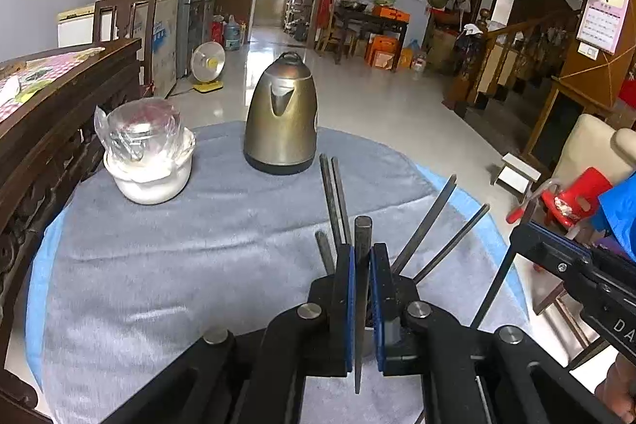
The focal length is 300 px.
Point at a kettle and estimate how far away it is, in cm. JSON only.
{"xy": [281, 119], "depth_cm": 54.0}
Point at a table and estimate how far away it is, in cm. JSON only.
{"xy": [163, 280], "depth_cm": 33.9}
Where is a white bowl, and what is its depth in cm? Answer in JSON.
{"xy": [151, 177], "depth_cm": 38.8}
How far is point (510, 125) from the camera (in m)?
2.620
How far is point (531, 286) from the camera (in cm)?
124.8
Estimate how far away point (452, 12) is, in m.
4.461
